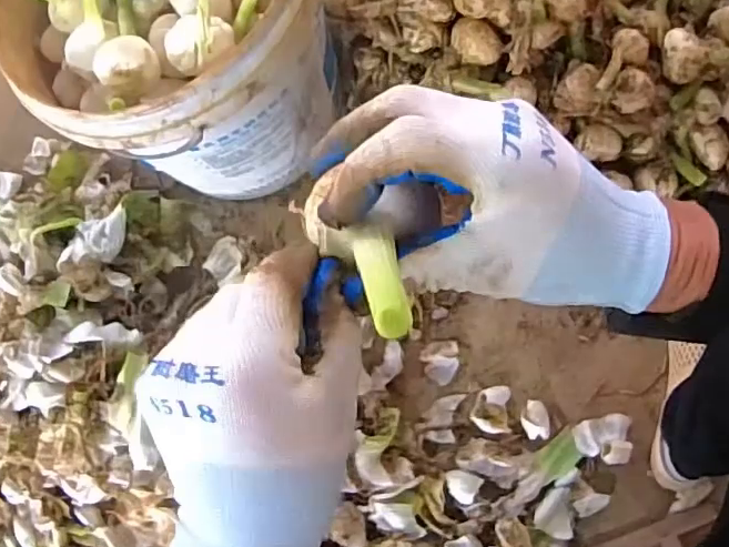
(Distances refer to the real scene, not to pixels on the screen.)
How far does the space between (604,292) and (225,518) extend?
0.188m

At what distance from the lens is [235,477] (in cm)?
25.3

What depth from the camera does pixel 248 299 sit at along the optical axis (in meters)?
0.266

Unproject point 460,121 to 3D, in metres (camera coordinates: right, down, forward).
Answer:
(0.039, -0.060, 0.269)

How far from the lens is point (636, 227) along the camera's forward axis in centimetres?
28.5

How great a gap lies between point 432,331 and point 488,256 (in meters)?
0.553

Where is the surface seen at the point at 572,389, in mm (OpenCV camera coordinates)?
(253, 148, 813)

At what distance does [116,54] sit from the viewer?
503 millimetres

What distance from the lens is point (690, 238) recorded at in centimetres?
28.4

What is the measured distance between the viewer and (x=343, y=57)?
2.861ft

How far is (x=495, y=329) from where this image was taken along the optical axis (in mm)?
822

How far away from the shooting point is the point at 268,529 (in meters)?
0.263

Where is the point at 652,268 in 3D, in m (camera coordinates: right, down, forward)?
(0.127, 0.001, 0.286)

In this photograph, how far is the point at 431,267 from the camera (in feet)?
0.951
